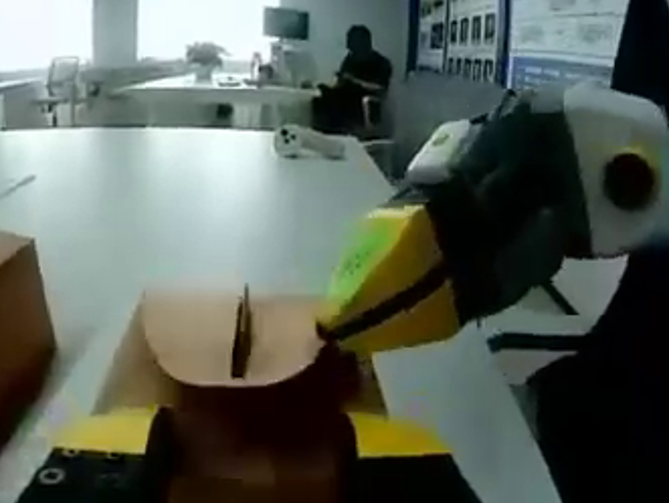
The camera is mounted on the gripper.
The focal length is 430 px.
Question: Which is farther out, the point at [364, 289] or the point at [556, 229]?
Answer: The point at [556, 229]

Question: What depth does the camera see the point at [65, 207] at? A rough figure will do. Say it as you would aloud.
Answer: Forty-five centimetres

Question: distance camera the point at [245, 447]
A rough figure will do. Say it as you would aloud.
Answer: Eleven centimetres

